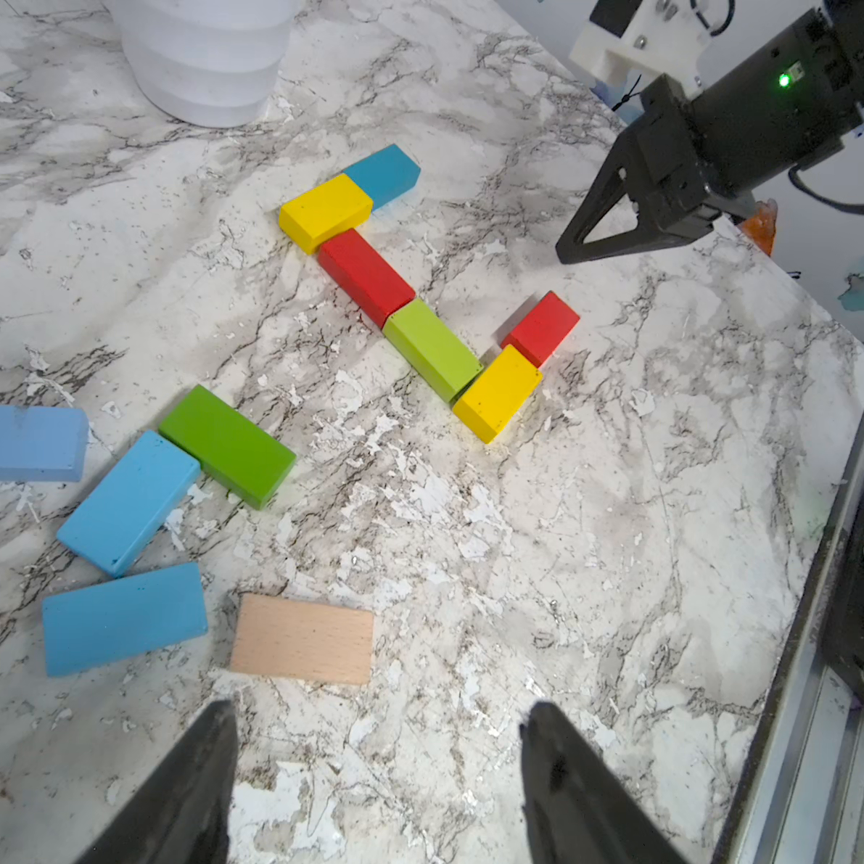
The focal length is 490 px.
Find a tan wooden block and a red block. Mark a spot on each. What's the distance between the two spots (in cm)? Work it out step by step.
Tan wooden block: pixel (295, 639), depth ≈ 20.9 cm
Red block: pixel (349, 258), depth ≈ 30.7 cm
Offset in the image plane ≈ 18.8 cm
Depth offset = 30.7 - 20.9 = 9.8 cm
Distance = sqrt(offset in the image plane^2 + depth offset^2) = sqrt(18.8^2 + 9.8^2) = 21.2 cm
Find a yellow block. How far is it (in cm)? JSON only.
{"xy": [329, 210], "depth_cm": 32.0}
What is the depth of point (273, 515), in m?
0.242
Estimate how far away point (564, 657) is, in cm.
25.8
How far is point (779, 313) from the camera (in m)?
0.465
